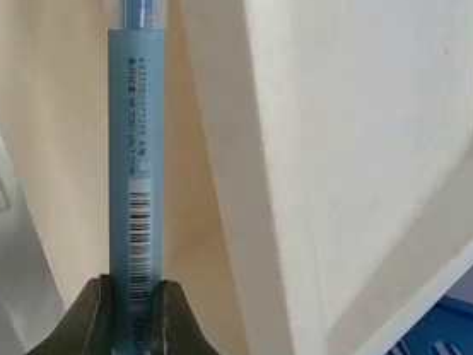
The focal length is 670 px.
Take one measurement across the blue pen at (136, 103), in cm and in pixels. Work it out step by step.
Physical size: about 1.1 cm
Edges: (110, 103), (163, 103)
Apparent size = 163 - 110 = 53 px
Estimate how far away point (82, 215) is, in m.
0.245
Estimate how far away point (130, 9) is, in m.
0.130
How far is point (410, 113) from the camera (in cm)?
26.0
